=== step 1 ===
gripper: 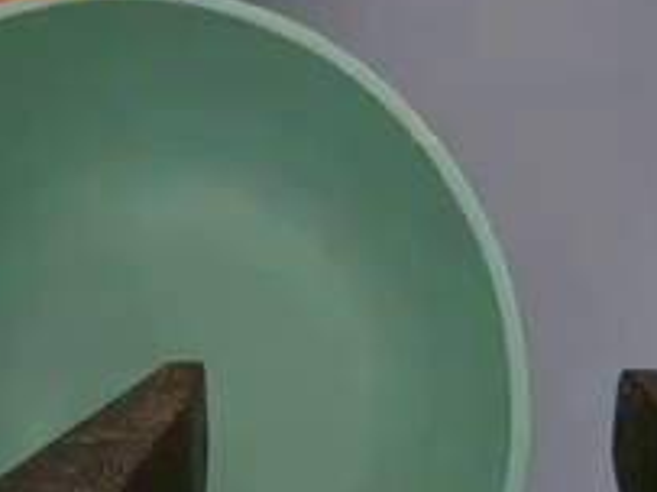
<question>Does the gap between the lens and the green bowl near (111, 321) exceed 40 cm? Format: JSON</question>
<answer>{"value": false}</answer>
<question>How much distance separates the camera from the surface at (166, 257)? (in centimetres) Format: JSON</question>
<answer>{"value_cm": 24.6}</answer>
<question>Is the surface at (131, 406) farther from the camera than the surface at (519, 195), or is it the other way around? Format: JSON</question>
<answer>{"value": "surface at (519, 195)"}</answer>
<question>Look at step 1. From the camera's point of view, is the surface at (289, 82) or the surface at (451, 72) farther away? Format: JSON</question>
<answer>{"value": "surface at (451, 72)"}</answer>
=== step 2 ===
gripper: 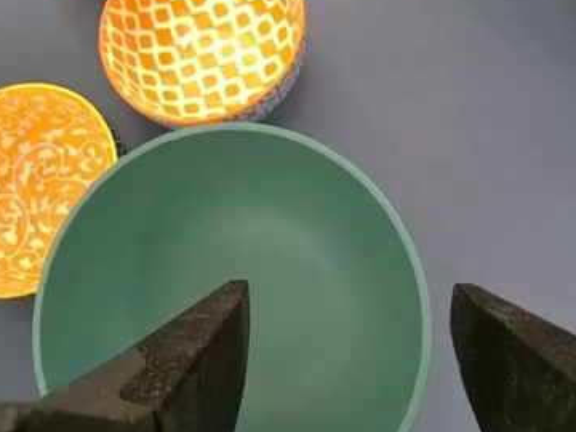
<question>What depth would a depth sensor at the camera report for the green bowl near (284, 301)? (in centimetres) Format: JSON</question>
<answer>{"value_cm": 24.5}</answer>
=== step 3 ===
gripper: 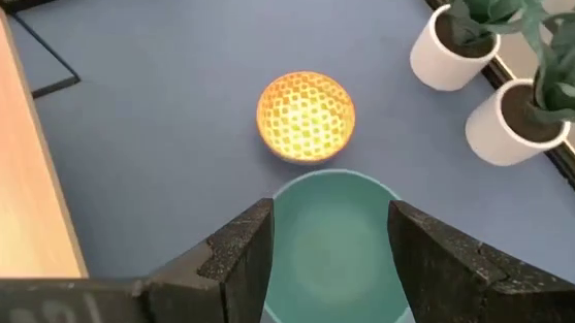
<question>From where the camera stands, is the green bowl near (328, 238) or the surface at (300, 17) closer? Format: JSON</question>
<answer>{"value": "green bowl near (328, 238)"}</answer>
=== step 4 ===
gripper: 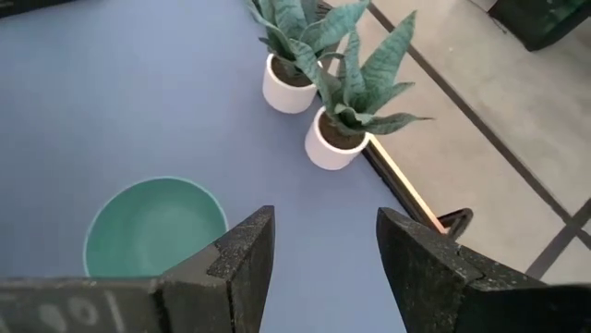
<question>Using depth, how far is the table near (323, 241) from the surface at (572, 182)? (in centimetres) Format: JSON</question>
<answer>{"value_cm": 225.1}</answer>
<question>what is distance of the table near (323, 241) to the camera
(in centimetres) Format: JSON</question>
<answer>{"value_cm": 48.2}</answer>
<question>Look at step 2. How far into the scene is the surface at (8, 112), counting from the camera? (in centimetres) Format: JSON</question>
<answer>{"value_cm": 30.5}</answer>
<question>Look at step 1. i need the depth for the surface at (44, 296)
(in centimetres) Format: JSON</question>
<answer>{"value_cm": 24.8}</answer>
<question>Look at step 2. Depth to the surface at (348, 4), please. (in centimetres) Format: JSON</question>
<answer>{"value_cm": 34.5}</answer>
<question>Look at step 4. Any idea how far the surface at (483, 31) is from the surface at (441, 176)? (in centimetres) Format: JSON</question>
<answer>{"value_cm": 148.2}</answer>
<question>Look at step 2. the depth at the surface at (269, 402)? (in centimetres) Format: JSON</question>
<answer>{"value_cm": 23.6}</answer>
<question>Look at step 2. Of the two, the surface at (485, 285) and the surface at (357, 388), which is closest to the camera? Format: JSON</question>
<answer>{"value": "surface at (357, 388)"}</answer>
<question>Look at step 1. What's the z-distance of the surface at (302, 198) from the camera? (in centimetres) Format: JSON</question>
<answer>{"value_cm": 22.6}</answer>
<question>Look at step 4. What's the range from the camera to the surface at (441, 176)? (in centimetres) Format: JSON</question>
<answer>{"value_cm": 171.9}</answer>
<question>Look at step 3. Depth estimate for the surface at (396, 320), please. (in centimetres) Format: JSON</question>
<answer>{"value_cm": 27.0}</answer>
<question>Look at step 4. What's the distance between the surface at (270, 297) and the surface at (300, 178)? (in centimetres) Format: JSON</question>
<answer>{"value_cm": 19.6}</answer>
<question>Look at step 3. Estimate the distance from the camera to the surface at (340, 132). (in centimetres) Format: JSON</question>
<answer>{"value_cm": 39.7}</answer>
